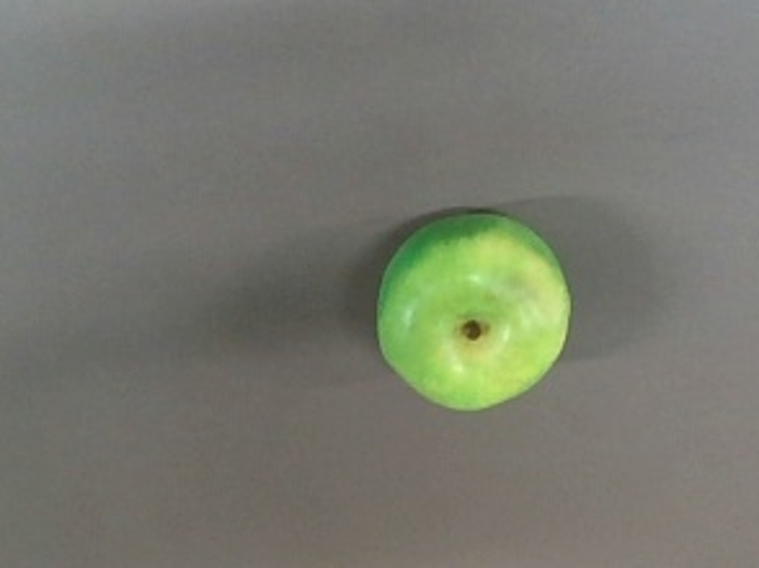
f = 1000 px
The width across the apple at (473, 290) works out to 8.1 centimetres.
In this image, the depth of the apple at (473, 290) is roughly 39.6 centimetres.
